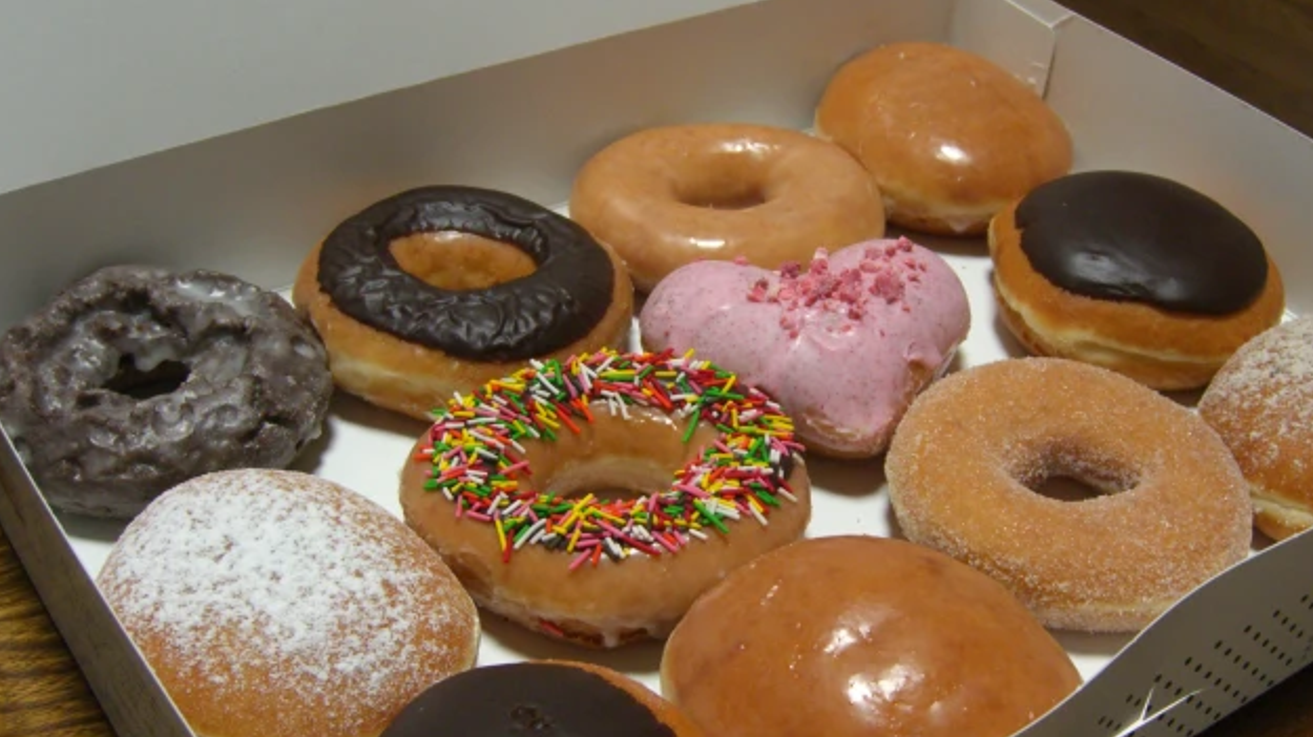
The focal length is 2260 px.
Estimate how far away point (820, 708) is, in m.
0.484
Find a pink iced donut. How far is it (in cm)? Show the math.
Pixel: (820, 332)
Endpoints: (639, 316), (954, 345)
Size in the image = √((954 - 639)² + (345 - 316)²) = 316 px
Actual size ≈ 8.2 cm
Distance from the camera = focal length · actual size / size in the image = 2260 · 8.2 / 316 = 58.6 cm
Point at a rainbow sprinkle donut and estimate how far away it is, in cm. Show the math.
Pixel: (591, 525)
Endpoints: (406, 504), (801, 467)
Size in the image = √((801 - 406)² + (504 - 467)²) = 397 px
Actual size ≈ 9.6 cm
Distance from the camera = focal length · actual size / size in the image = 2260 · 9.6 / 397 = 54.6 cm
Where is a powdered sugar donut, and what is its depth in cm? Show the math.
Pixel: (284, 618)
Endpoints: (112, 551), (465, 668)
Size in the image = √((465 - 112)² + (668 - 551)²) = 372 px
Actual size ≈ 8.2 cm
Distance from the camera = focal length · actual size / size in the image = 2260 · 8.2 / 372 = 49.8 cm
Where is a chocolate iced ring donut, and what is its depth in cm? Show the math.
Pixel: (456, 292)
Endpoints: (301, 309), (624, 276)
Size in the image = √((624 - 301)² + (309 - 276)²) = 325 px
Actual size ≈ 8.4 cm
Distance from the camera = focal length · actual size / size in the image = 2260 · 8.4 / 325 = 58.4 cm
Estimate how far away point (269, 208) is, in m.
0.599
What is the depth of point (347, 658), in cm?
49.1
